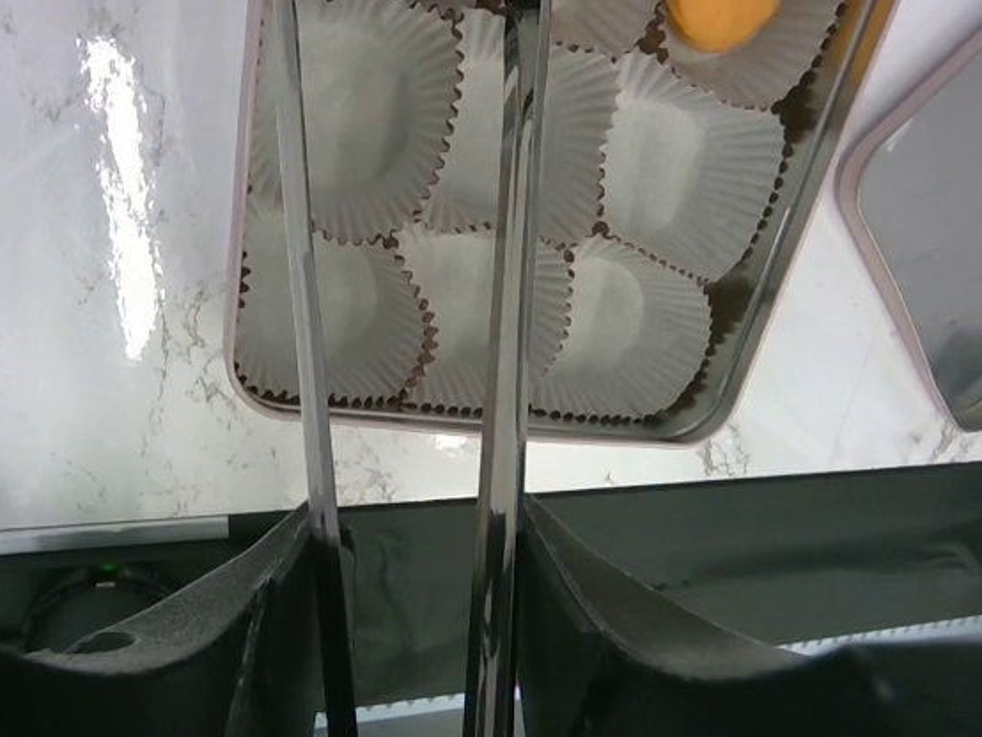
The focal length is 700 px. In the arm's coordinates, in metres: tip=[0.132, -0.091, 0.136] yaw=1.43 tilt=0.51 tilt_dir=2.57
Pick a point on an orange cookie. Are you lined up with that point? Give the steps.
Orange cookie: at (717, 23)
Going straight down, the gripper lands at: (346, 349)
Error right in the image ≈ 0.125 m
Error up in the image ≈ 0.106 m
Image right, in the arm's axes = (cos(yaw), sin(yaw)) = (cos(1.43), sin(1.43)) = (0.140, 0.990)
Image up, in the arm's axes = (-sin(yaw), cos(yaw)) = (-0.990, 0.140)
Move = error right * image right + error up * image up = 0.125 * (0.140, 0.990) + 0.106 * (-0.990, 0.140) = (-0.087, 0.139) m
Target = tip + move = (0.132, -0.091) + (-0.087, 0.139) = (0.045, 0.048) m
Distance to move = sqrt((-0.087)^2 + 0.139^2) = 0.164 m
Lined up (within 0.02 m)? 0.164 >= 0.02, so no
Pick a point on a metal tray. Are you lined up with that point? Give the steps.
Metal tray: at (814, 112)
Going straight down, the gripper lands at: (346, 349)
Error right in the image ≈ 0.157 m
Error up in the image ≈ 0.080 m
Image right, in the arm's axes = (cos(yaw), sin(yaw)) = (cos(1.43), sin(1.43)) = (0.140, 0.990)
Image up, in the arm's axes = (-sin(yaw), cos(yaw)) = (-0.990, 0.140)
Move = error right * image right + error up * image up = 0.157 * (0.140, 0.990) + 0.080 * (-0.990, 0.140) = (-0.057, 0.167) m
Target = tip + move = (0.132, -0.091) + (-0.057, 0.167) = (0.075, 0.076) m
Distance to move = sqrt((-0.057)^2 + 0.167^2) = 0.176 m
Lined up (within 0.02 m)? 0.176 >= 0.02, so no
